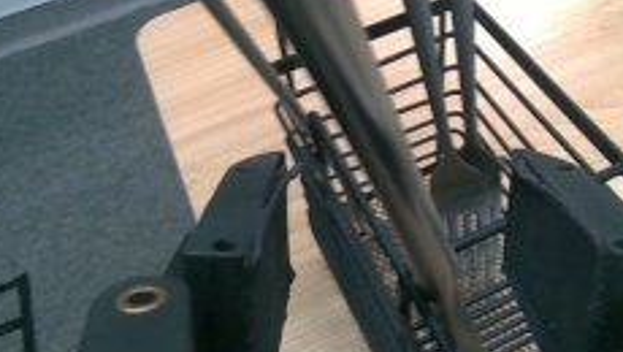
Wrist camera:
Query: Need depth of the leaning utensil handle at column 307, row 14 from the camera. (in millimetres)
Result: 74
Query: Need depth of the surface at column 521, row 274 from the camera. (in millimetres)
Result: 104
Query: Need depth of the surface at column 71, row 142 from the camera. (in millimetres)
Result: 1263
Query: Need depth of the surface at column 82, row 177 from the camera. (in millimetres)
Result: 1200
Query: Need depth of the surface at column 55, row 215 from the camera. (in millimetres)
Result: 1153
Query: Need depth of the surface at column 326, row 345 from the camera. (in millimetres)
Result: 284
